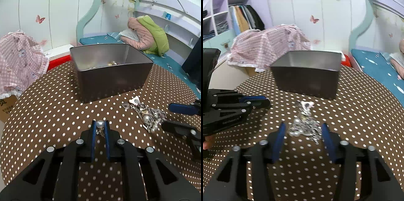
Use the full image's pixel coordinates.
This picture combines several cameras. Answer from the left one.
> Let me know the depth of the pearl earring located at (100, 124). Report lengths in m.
0.124 m
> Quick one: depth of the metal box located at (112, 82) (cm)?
14.9 cm
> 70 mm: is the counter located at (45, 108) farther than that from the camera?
Yep
